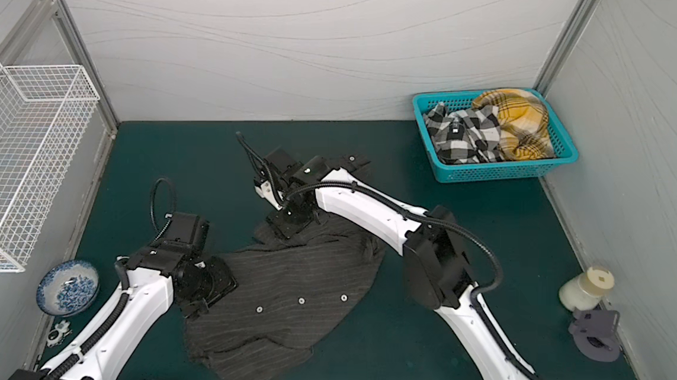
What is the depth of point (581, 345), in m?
0.845
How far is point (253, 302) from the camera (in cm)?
89.8
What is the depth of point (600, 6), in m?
0.978
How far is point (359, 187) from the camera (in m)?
0.680
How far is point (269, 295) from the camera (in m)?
0.909
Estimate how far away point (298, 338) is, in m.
0.826
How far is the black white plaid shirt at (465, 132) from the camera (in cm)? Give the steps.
Endpoints: (430, 133), (500, 131)
True size ~ 17.5 cm
Size in pixels = sqrt((500 - 430)**2 + (133 - 131)**2) = 70 px
Focal length ~ 430 px
Depth = focal length * true size / size in pixels = 430 * 17.5 / 70 = 107.5 cm
